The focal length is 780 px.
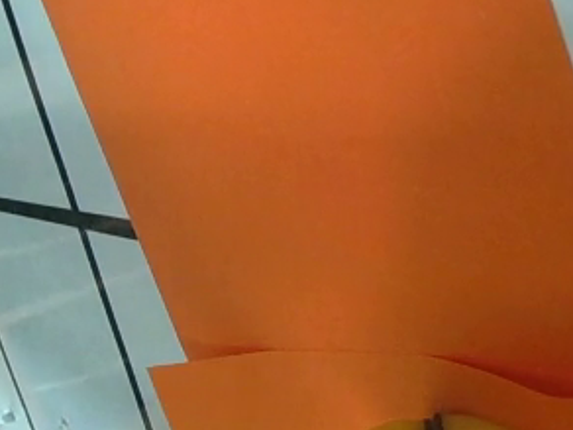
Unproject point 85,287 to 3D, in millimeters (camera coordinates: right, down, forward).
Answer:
(-43, 15, 179)

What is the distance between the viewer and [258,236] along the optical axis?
0.366 feet

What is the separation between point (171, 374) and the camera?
0.485ft

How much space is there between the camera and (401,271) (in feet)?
0.292

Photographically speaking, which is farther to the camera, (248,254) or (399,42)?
(248,254)

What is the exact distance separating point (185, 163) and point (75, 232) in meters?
0.060

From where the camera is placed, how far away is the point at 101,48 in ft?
0.423

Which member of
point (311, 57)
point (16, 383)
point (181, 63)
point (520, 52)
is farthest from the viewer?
point (16, 383)

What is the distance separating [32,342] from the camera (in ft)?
0.756

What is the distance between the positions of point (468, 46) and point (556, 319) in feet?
0.091

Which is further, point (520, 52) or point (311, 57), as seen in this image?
point (311, 57)

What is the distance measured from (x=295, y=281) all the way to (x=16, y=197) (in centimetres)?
10.8

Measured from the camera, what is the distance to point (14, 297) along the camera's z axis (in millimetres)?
228

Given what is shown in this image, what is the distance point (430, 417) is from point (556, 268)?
0.031 metres

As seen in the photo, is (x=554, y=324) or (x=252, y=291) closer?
(x=554, y=324)

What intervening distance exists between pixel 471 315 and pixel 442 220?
11mm

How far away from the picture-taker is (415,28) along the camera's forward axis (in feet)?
0.243

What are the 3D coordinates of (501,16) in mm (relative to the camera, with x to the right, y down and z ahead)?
(19, -17, 65)

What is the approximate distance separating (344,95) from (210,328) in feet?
0.200

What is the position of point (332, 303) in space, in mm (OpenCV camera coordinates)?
(6, 12, 103)

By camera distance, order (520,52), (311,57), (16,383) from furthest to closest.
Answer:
1. (16,383)
2. (311,57)
3. (520,52)

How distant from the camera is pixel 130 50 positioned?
12.1 centimetres

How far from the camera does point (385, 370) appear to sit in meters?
0.098
